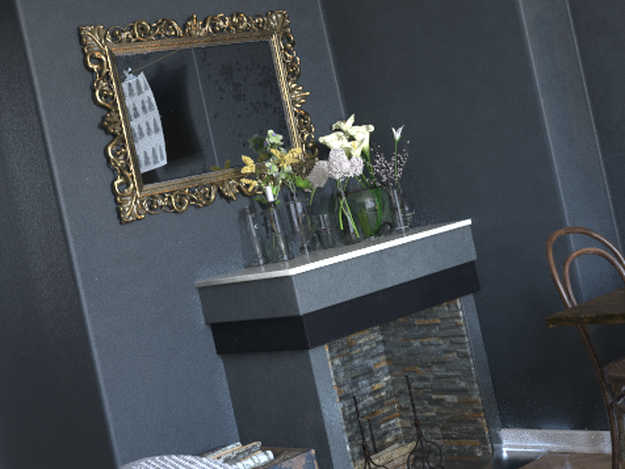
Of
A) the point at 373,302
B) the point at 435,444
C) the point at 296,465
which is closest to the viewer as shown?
the point at 296,465

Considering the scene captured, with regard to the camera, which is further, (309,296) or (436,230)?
(436,230)

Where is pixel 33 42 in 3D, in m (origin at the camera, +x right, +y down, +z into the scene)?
(-1.03, -0.71, 4.31)

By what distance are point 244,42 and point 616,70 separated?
60.8 inches

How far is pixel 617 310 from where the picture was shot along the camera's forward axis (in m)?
3.26

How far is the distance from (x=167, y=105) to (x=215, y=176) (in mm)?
350

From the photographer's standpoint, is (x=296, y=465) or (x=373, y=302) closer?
(x=296, y=465)

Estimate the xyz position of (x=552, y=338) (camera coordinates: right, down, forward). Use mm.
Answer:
(953, 411, 4631)

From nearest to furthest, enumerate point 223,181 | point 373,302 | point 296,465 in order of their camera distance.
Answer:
point 296,465 < point 373,302 < point 223,181

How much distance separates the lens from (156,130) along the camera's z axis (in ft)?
15.1

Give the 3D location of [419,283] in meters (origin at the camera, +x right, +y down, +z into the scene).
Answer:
(0.43, 0.19, 4.64)

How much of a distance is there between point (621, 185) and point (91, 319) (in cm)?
213

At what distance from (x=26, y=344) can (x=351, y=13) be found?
1976 mm

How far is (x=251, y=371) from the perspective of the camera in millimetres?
4572

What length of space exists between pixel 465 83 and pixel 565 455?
1.53 meters

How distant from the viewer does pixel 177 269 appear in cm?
462

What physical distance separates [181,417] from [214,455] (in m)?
0.29

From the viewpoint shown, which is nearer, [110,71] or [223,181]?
[110,71]

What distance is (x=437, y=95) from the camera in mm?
4832

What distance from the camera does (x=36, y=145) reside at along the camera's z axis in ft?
14.3

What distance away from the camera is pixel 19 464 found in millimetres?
4982

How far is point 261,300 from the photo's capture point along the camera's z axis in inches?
172

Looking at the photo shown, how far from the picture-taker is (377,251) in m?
4.49
